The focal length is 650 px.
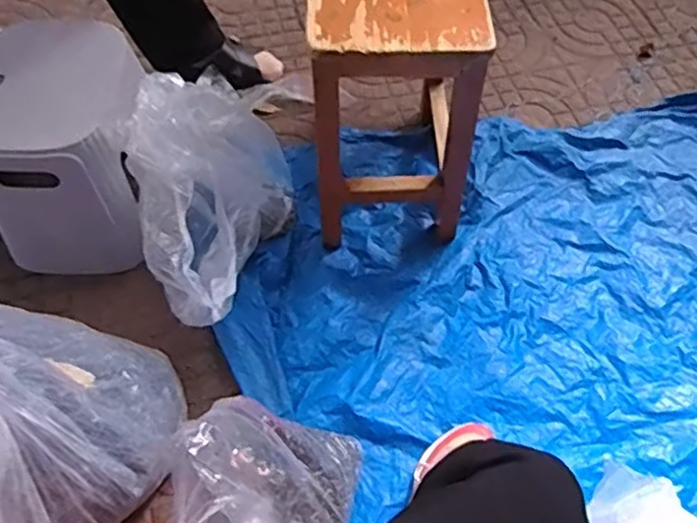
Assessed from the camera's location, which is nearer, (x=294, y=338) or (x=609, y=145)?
(x=294, y=338)

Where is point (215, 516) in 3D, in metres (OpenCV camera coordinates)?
(-0.144, 0.284, 0.718)

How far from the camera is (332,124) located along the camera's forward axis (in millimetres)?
900

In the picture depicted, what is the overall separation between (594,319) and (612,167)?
0.326 m

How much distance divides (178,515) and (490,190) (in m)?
0.746

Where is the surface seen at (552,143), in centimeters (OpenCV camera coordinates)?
(38.1, -21.6, 118.5)

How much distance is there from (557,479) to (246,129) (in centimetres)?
79.7

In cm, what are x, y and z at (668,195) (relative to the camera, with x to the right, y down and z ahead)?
(59.0, -12.0, 115.4)

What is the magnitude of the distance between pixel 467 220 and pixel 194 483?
0.639 metres

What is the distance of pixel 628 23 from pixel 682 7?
0.148 m

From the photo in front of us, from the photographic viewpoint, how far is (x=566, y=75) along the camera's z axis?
134.8 cm

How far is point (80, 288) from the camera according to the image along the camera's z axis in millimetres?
1082

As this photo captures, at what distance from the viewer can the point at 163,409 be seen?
862 millimetres

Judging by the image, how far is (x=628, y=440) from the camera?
90.1cm

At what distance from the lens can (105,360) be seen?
0.844m

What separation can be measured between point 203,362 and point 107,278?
238mm

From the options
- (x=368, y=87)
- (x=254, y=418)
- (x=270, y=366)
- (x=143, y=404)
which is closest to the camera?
(x=254, y=418)

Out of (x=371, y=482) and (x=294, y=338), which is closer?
(x=371, y=482)

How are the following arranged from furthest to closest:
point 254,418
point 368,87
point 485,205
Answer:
point 368,87
point 485,205
point 254,418

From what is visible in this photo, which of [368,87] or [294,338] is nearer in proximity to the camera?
[294,338]

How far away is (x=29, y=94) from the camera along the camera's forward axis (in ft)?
3.276

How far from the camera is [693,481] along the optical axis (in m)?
0.865

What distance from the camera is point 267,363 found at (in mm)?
963
